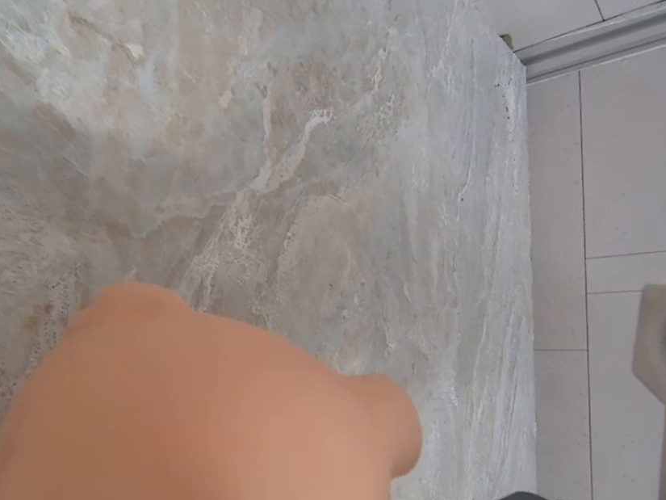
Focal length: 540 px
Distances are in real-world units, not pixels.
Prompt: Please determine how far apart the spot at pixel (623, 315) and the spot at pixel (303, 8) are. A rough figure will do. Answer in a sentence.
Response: The distance from the spot at pixel (623, 315) to the spot at pixel (303, 8) is 55 cm.

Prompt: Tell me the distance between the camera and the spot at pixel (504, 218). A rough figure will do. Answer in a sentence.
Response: The spot at pixel (504, 218) lies at roughly 62 cm from the camera.

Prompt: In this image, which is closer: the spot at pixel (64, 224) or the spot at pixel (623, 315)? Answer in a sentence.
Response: Between the spot at pixel (64, 224) and the spot at pixel (623, 315), the one that comes first in depth is the spot at pixel (64, 224).

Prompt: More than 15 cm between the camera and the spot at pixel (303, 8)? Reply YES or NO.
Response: YES

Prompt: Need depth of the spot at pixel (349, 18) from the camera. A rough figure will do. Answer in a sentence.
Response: The estimated depth of the spot at pixel (349, 18) from the camera is 35 cm.

